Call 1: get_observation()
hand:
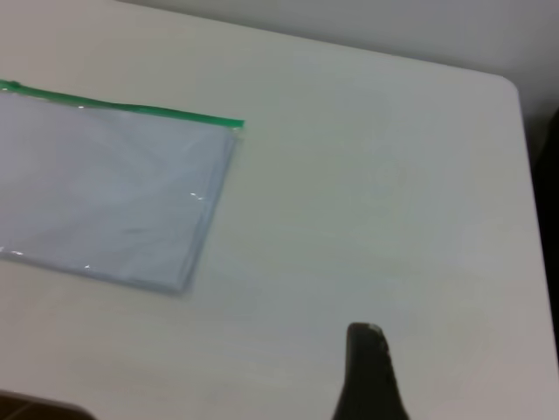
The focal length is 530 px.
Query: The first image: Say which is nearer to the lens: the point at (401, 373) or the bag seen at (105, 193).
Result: The point at (401, 373) is closest.
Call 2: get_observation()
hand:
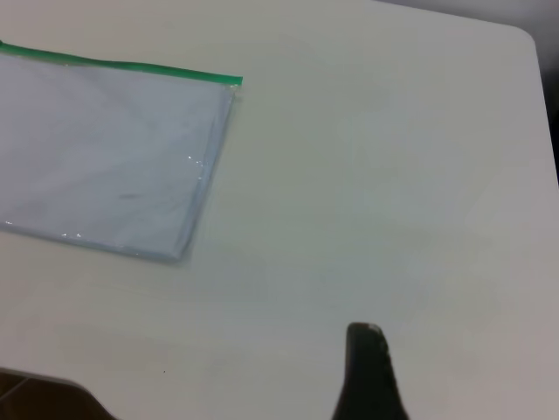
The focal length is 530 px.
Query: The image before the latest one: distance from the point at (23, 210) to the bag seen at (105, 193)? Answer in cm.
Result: approx 8cm
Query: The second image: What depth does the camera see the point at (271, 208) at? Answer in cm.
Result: I'd say 54cm.
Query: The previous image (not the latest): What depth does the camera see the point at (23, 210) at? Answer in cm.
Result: Estimated at 57cm.
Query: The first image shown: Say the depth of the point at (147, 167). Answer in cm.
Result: Looks like 62cm.
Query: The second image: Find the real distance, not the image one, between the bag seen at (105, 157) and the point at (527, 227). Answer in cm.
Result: Just about 44cm.
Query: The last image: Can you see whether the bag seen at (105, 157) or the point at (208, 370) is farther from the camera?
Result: Looks like the bag seen at (105, 157).
